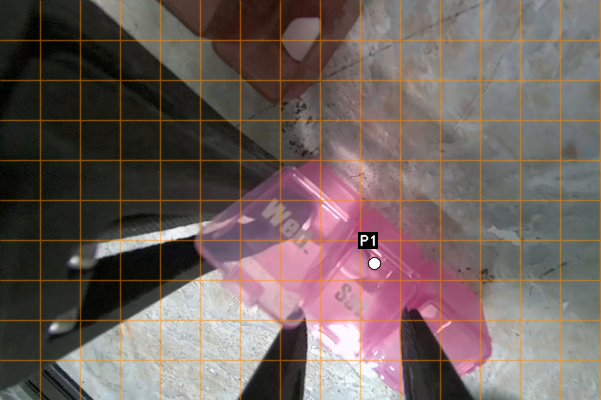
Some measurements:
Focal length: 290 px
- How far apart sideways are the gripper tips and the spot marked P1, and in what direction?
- Right: 0.9 cm
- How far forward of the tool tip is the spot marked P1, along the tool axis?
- 0.7 cm
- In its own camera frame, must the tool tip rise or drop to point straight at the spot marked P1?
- Up
